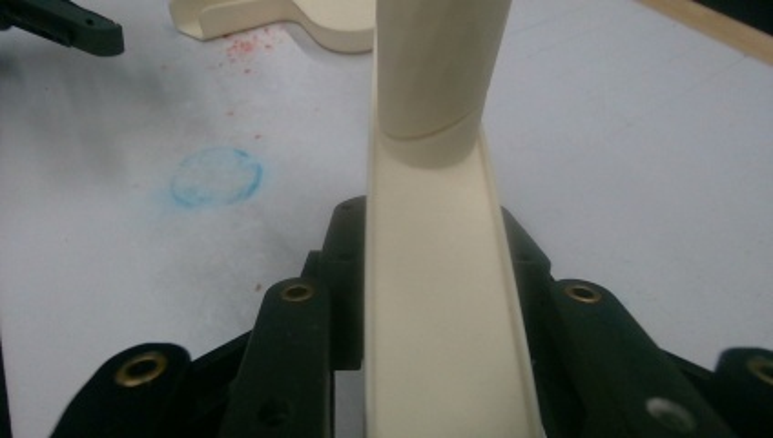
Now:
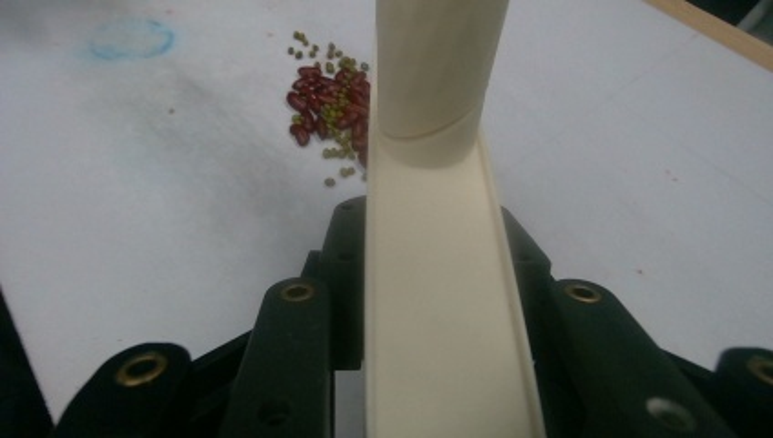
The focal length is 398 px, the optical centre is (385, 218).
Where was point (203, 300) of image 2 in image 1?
out of view
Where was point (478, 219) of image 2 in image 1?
moved
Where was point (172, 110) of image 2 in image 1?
[259, 285]
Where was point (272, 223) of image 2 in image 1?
out of view
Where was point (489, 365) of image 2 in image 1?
moved
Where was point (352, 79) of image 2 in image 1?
hidden
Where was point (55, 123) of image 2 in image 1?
[126, 305]
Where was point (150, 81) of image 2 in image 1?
[235, 239]
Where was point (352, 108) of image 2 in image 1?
hidden
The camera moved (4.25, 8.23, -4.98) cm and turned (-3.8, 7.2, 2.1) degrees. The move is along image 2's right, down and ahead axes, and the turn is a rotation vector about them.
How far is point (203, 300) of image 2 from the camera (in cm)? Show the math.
Match in image 1: out of view, so can't triangulate
Estimated depth ~ 16.7 cm
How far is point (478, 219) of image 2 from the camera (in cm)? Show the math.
Match in image 1: it moved, so can't triangulate
Estimated depth ~ 8.6 cm
